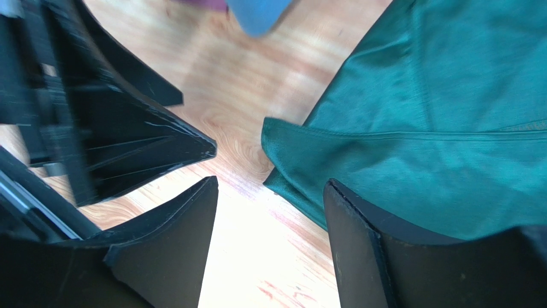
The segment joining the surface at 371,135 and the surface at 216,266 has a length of 198 mm.
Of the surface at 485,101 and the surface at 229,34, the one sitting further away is the surface at 229,34.
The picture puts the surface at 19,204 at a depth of 344 mm.
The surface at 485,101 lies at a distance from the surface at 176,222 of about 264 mm.
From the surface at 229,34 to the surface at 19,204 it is 337 mm.
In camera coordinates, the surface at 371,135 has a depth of 251 mm.
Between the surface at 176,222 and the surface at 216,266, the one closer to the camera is the surface at 176,222.
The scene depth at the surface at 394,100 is 249 mm.
